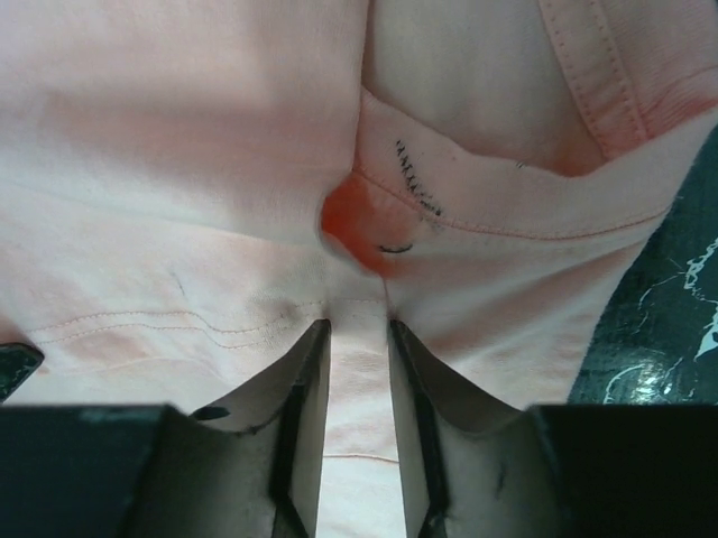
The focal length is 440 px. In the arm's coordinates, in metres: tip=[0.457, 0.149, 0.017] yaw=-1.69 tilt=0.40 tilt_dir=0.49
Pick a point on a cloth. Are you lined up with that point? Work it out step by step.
Cloth: at (232, 173)
Where the gripper would land: (359, 328)
Error right in the picture ≈ -0.030 m
Error up in the picture ≈ 0.058 m
Picture right, in the arm's axes = (cos(yaw), sin(yaw)) = (cos(-1.69), sin(-1.69)) = (-0.119, -0.993)
Picture up, in the arm's axes = (-sin(yaw), cos(yaw)) = (0.993, -0.119)
Move = error right · picture right + error up · picture up = -0.030 · (-0.119, -0.993) + 0.058 · (0.993, -0.119) = (0.061, 0.023) m
Goal = tip + move = (0.457, 0.149) + (0.061, 0.023) = (0.518, 0.172) m
Distance to move = √(0.061² + 0.023²) = 0.065 m
Lined up (within 0.02 m)? 0.065 ≥ 0.02, so no
